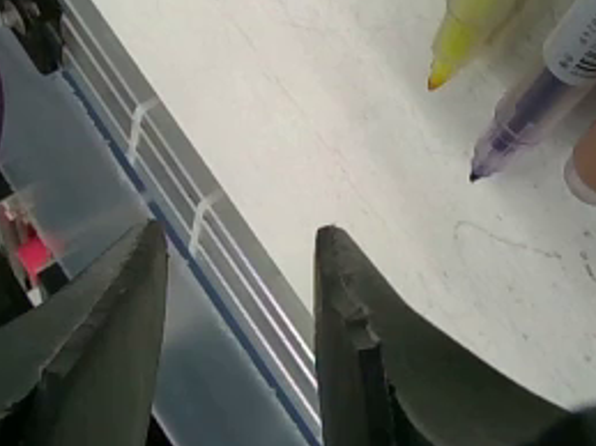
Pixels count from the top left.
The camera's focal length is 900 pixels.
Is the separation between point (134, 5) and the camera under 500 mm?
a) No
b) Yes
b
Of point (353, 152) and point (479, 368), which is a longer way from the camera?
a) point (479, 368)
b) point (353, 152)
b
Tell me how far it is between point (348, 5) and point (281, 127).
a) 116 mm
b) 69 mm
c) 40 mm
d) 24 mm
b
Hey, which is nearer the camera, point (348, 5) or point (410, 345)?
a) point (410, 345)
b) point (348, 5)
a
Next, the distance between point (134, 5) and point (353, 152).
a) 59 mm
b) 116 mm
b
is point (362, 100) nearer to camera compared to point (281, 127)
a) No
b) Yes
b
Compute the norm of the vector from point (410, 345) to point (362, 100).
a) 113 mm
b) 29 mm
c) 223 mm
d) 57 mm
a
